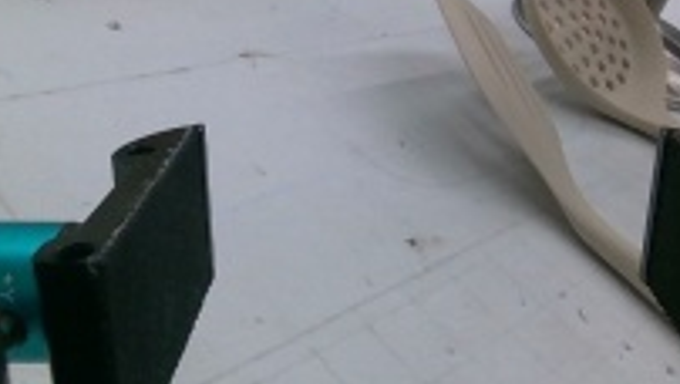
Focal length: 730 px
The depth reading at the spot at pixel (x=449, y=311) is 224 millimeters.
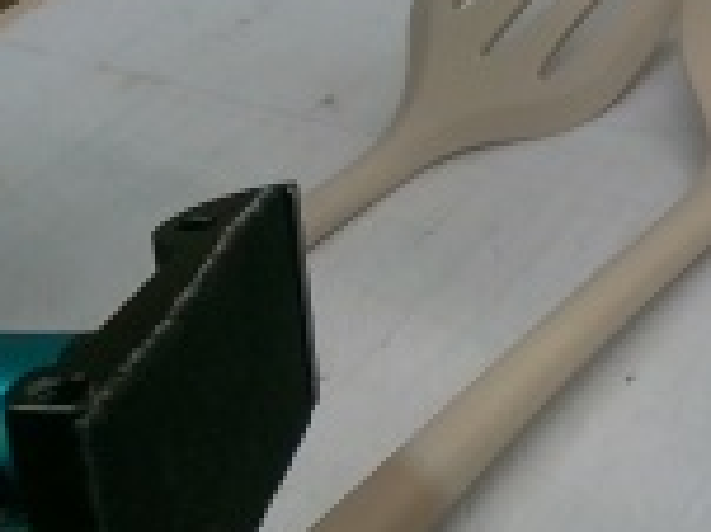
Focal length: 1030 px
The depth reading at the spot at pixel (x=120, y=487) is 73 millimeters.
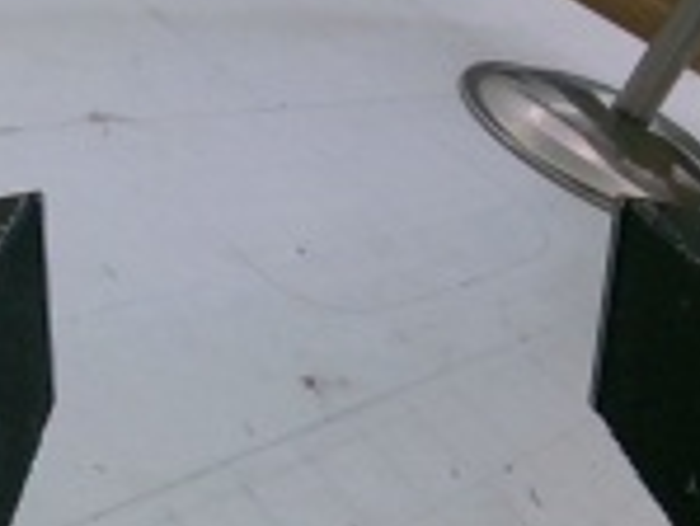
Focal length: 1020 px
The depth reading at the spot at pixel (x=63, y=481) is 193 millimeters.
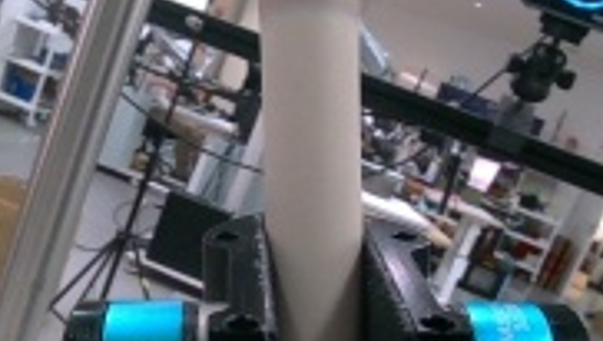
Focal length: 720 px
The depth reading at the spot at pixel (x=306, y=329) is 90 millimeters.
